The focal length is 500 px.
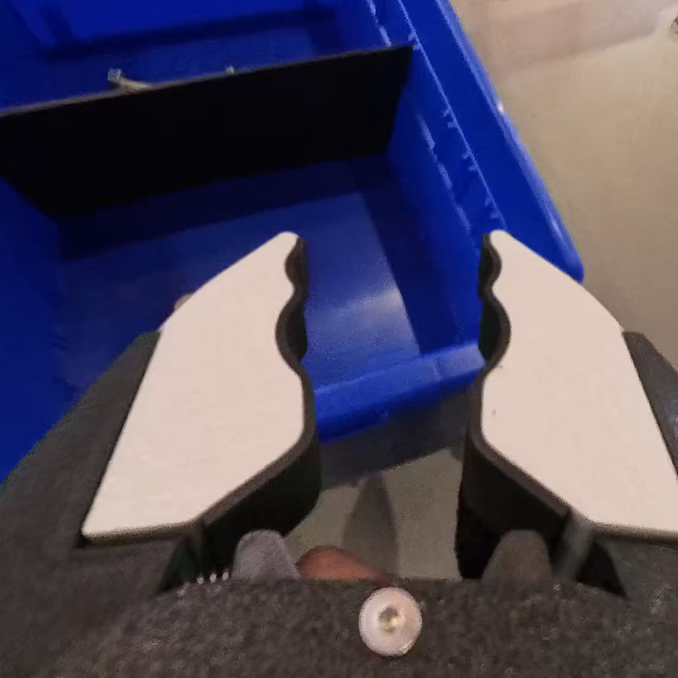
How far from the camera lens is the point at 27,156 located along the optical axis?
0.748ft

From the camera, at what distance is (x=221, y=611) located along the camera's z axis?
56mm

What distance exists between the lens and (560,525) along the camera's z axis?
0.211 feet

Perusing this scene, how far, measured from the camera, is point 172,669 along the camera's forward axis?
5.3cm

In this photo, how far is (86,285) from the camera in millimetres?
265

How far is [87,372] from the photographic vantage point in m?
0.25

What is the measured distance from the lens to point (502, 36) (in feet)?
1.01

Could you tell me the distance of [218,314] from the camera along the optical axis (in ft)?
0.33

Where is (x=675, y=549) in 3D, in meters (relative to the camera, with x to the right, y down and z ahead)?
(0.041, 0.024, 0.059)

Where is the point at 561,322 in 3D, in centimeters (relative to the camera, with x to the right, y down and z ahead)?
(4.3, -0.4, 9.0)

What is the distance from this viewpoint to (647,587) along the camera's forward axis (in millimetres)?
56

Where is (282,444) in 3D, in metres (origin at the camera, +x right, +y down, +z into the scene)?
(-0.007, 0.014, 0.075)
